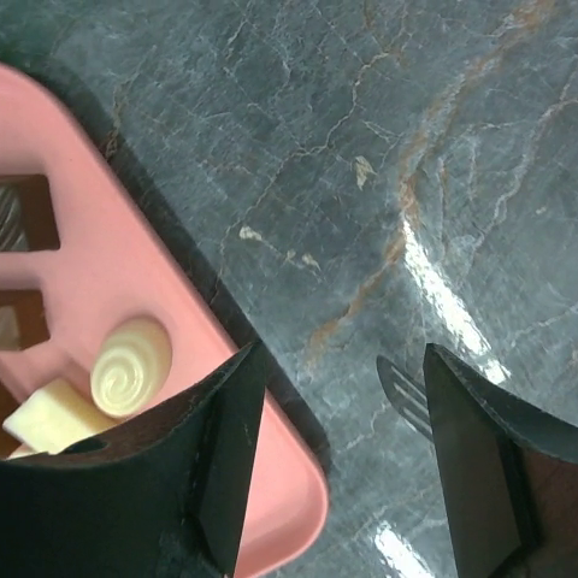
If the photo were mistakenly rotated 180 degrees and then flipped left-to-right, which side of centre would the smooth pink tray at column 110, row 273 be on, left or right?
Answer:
left
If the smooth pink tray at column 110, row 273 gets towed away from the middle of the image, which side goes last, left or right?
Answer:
right
